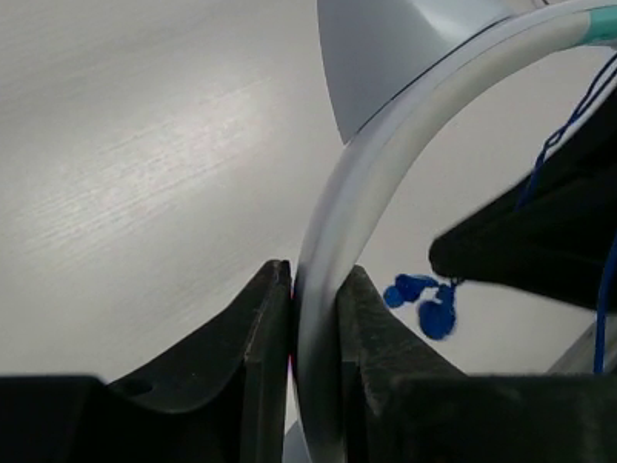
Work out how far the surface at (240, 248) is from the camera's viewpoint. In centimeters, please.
Approx. 43.1 cm

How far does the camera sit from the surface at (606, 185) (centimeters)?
Approx. 21.0 cm

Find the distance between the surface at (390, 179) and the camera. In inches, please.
Approx. 4.8 in

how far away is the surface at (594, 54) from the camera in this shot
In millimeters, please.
Approx. 624 mm

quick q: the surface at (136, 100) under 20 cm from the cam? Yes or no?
No

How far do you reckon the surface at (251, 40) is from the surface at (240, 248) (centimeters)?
Approx. 17.0 cm

